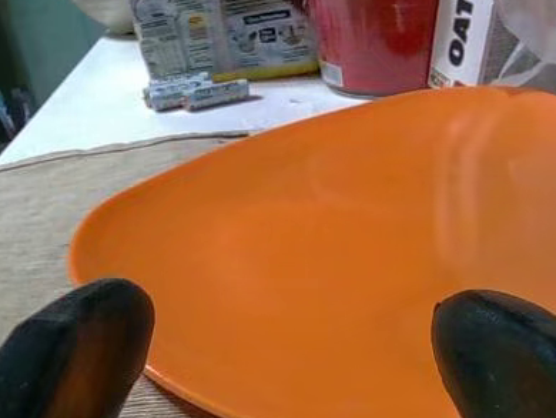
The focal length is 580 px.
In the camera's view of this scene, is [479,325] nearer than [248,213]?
Yes

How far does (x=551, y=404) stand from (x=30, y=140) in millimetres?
373

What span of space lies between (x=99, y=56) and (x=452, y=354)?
559 mm

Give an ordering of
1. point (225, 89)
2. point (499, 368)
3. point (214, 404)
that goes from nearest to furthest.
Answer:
point (499, 368)
point (214, 404)
point (225, 89)

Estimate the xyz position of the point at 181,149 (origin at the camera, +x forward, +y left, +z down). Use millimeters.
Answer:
(325, 55, -34)

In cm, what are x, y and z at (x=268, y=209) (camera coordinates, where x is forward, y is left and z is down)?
(24.0, 0.4, 0.0)

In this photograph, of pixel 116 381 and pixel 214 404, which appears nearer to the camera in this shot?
pixel 116 381

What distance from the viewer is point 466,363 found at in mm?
94

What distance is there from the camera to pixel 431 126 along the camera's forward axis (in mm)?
298

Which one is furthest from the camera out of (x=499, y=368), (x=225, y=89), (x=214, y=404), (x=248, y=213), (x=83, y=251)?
(x=225, y=89)

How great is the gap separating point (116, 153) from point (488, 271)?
0.224 meters

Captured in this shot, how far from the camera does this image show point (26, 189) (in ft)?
0.991

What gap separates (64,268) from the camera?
224 mm

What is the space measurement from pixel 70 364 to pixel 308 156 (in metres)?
0.220

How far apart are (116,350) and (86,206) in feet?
0.646

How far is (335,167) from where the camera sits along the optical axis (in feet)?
0.889

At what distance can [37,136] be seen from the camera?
38.5 centimetres

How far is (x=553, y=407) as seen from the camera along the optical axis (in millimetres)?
71

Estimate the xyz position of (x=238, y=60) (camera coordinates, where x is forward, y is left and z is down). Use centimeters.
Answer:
(43.7, 3.0, -11.1)

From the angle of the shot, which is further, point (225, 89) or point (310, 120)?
point (225, 89)

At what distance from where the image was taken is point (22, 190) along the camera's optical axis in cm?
30.0

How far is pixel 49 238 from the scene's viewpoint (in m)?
0.248

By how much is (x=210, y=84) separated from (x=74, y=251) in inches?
9.17
